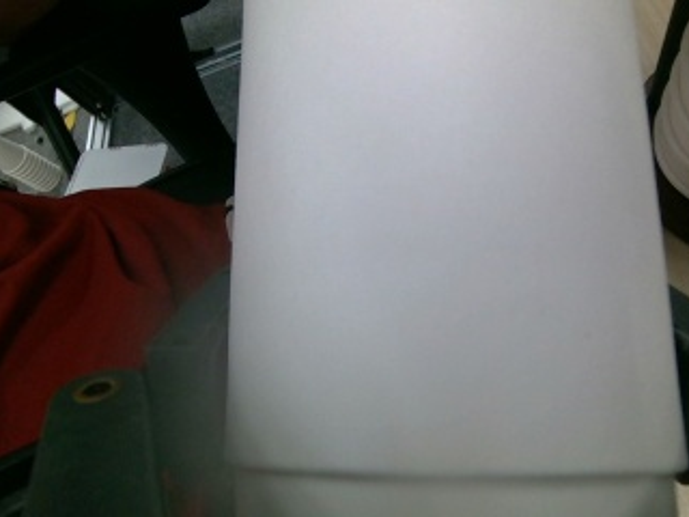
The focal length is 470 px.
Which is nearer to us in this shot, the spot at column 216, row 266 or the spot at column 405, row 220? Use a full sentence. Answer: Looking at the spot at column 216, row 266 and the spot at column 405, row 220, the camera sits closer to the spot at column 405, row 220.
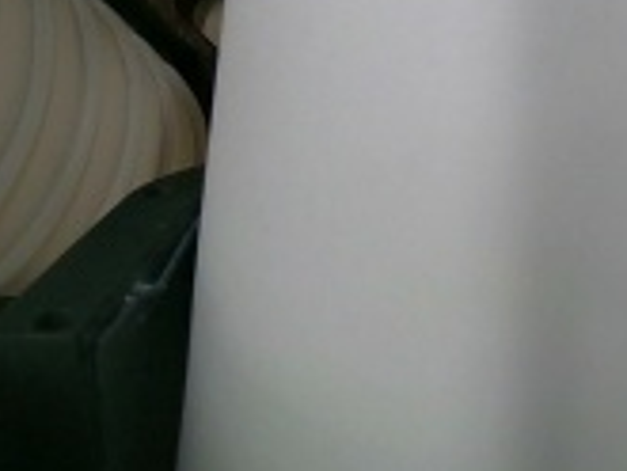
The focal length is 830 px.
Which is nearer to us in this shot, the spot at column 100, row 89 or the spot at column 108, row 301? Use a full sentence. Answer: Looking at the spot at column 100, row 89 and the spot at column 108, row 301, the camera sits closer to the spot at column 108, row 301.
